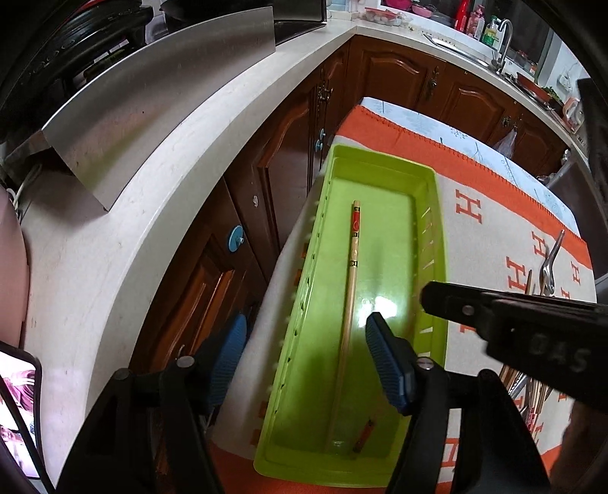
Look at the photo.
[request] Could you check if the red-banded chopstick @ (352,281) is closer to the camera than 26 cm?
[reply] yep
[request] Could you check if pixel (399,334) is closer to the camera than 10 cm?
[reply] nope
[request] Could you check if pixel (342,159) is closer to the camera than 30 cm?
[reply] yep
